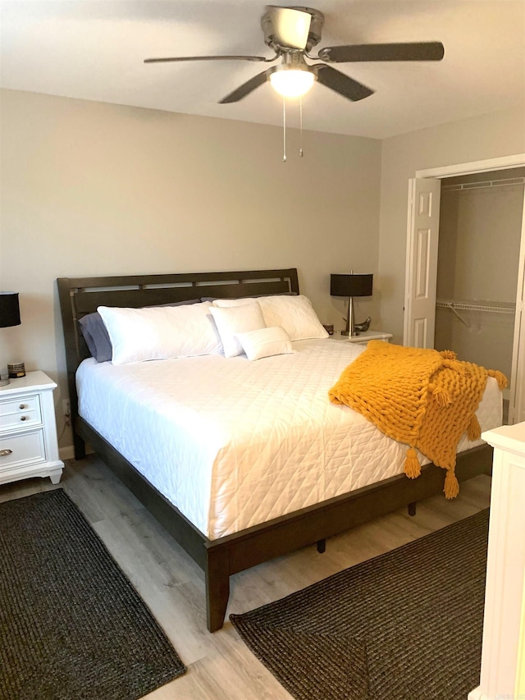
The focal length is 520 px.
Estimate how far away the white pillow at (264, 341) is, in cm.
344.1
